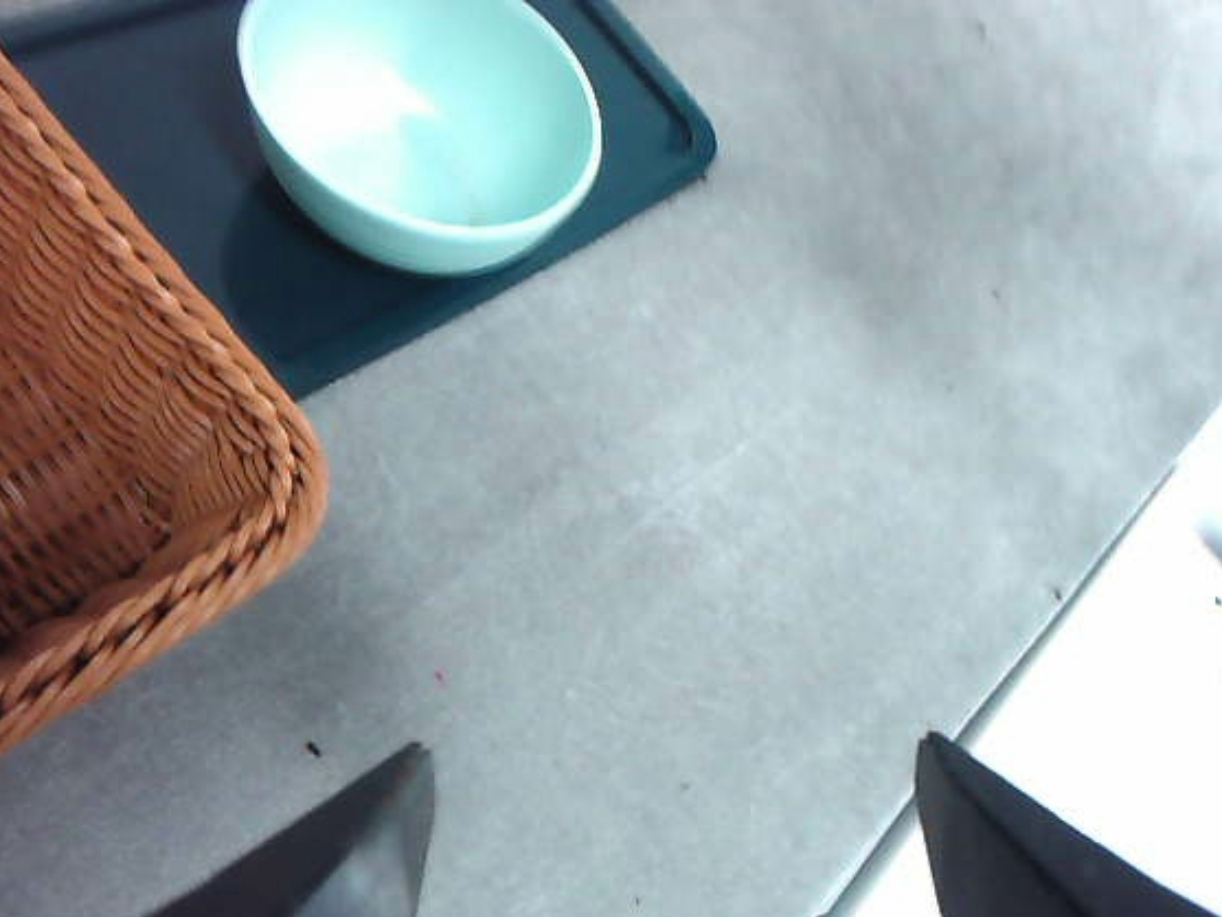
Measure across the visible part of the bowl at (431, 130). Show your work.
Real span ≈ 11.6 cm
Edge pixels: (257, 137), (602, 137)
Apparent span = 602 - 257 = 345 px
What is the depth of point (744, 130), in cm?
47.9
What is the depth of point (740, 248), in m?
0.449
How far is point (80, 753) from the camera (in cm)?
27.5
